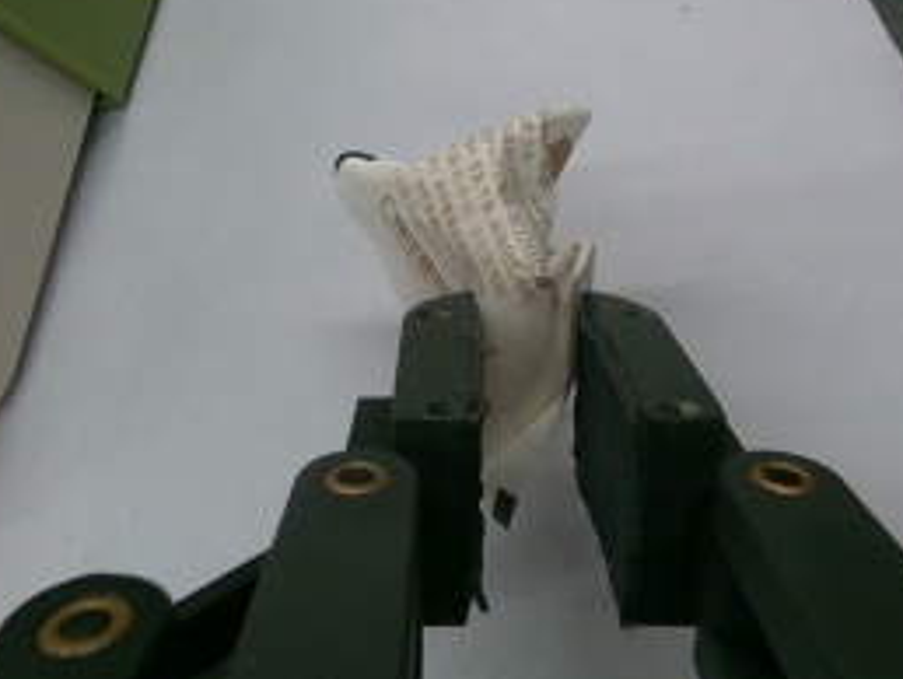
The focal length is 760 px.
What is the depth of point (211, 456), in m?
0.142
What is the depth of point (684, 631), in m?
0.112
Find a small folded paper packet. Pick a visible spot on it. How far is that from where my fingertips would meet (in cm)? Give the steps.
Where the fingertips would meet: at (524, 355), depth ≈ 11.2 cm
Small folded paper packet: at (481, 222), depth ≈ 9.2 cm
Forward = object depth - fingertip depth = 9.2 - 11.2 = -2.0 cm
Right of the fingertips ≈ -0.7 cm
Down from the fingertips ≈ -1.7 cm
Straight-line distance = sqrt(forward^2 + right^2 + down^2) = sqrt((-2.0)^2 + (-0.7)^2 + (-1.7)^2) = 2.7 cm
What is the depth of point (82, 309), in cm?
16.7
